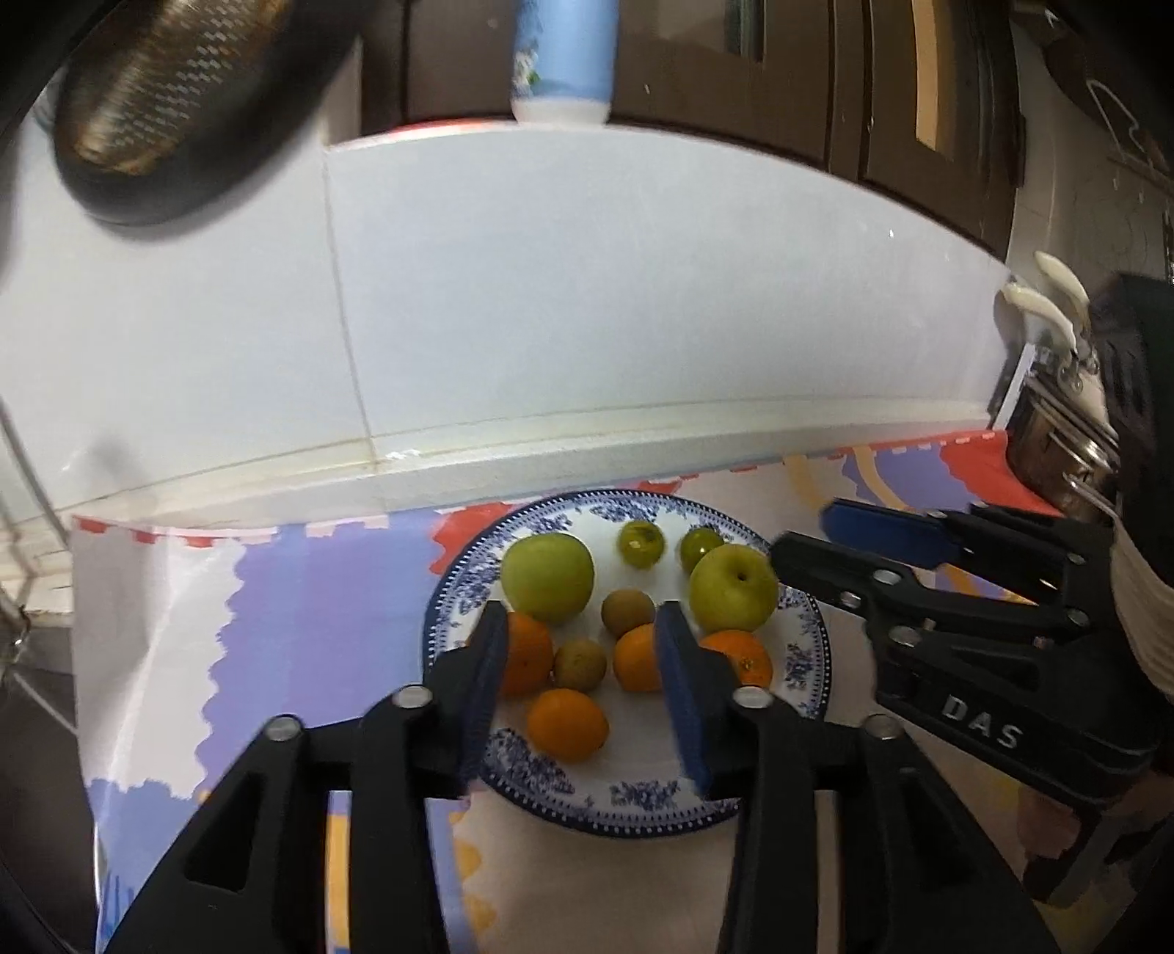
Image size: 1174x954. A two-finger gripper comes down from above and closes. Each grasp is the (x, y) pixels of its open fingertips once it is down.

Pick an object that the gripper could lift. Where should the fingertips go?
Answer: [[623, 591], [635, 514]]

